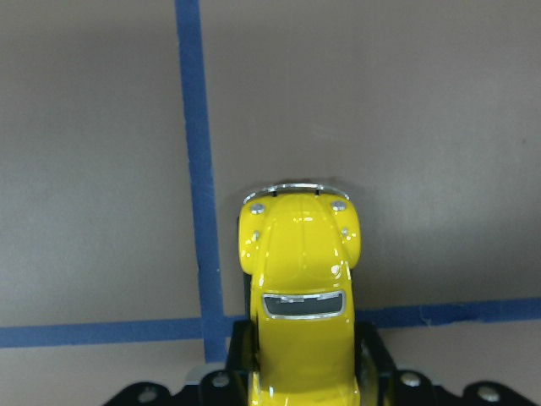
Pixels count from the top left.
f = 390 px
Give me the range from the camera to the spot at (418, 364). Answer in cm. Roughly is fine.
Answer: 18
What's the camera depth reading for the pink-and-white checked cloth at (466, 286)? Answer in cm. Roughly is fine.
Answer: Not in view
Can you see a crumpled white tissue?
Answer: No
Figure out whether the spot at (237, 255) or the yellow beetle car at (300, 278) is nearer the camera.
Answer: yellow beetle car at (300, 278)
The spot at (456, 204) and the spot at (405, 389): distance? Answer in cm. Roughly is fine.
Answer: 9
